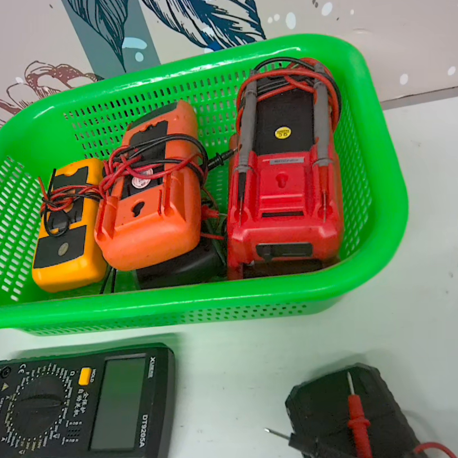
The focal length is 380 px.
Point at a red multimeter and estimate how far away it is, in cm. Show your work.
Position in the image: (284, 214)
Endpoints: (231, 168), (338, 166)
Size in the image = √((338 − 231)² + (168 − 166)²) = 107 px
Real size ≈ 7.4 cm
Distance from the camera = focal length × real size / size in the image = 380 × 7.4 / 107 = 26.3 cm
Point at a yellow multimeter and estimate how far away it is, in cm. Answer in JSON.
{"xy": [70, 263], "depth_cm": 35.4}
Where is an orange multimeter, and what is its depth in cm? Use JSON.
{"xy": [149, 214], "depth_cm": 28.4}
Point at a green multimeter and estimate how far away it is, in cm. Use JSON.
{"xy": [78, 411], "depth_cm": 28.5}
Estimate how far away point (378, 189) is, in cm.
24.0
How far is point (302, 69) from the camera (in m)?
0.312
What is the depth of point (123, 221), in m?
0.293
